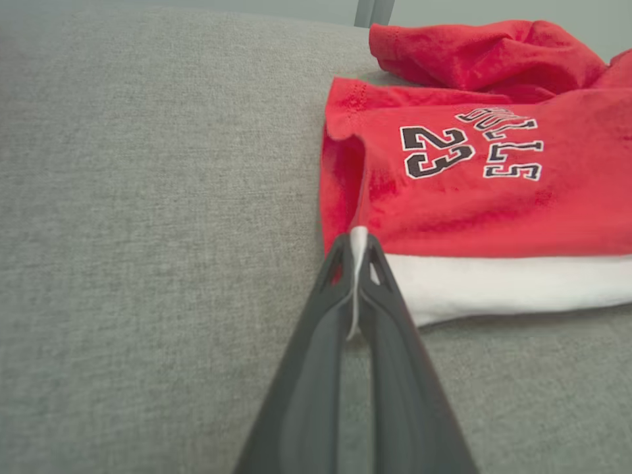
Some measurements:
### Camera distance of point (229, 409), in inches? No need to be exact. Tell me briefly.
4in.

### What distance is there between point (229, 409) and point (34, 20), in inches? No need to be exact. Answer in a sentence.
My estimate is 11in.

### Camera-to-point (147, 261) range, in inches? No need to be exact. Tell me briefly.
Roughly 5in.

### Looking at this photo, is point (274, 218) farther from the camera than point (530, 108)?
No.

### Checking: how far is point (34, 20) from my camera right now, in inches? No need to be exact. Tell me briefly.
9in or so.

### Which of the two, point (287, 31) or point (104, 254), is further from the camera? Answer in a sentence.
Point (287, 31) is the farther one.

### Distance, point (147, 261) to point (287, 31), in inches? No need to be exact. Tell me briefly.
About 9in.

